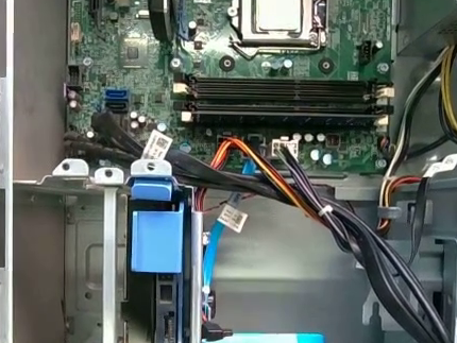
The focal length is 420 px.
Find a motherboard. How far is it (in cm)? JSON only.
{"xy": [270, 55], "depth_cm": 31.6}
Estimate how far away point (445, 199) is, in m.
0.248
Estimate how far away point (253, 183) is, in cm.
26.6
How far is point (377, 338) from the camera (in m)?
0.341
